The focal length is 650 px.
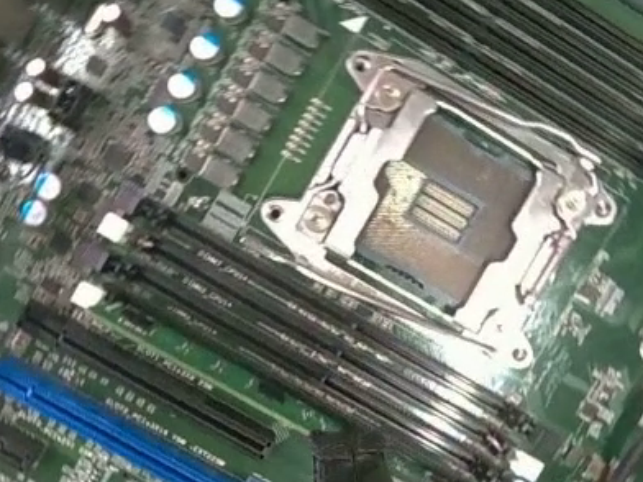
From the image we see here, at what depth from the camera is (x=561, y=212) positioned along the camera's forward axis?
0.699ft

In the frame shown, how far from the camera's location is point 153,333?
0.696ft

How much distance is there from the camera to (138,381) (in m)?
0.20

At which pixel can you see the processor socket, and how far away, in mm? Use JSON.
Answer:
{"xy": [432, 215], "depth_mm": 215}

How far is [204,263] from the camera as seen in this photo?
0.21m

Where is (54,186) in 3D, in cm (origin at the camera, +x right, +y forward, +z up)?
(-8.3, 20.2, 1.7)

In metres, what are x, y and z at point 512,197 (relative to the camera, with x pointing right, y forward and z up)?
(0.063, 0.214, 0.014)

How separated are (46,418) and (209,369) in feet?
0.19

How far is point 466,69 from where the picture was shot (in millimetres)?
214

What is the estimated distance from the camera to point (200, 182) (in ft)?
0.70

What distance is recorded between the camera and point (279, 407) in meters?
0.22

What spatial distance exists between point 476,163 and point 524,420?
8.6 cm

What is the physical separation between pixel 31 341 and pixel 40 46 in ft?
0.32

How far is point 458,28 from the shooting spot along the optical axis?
0.703 ft

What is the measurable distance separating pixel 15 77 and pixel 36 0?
25 millimetres
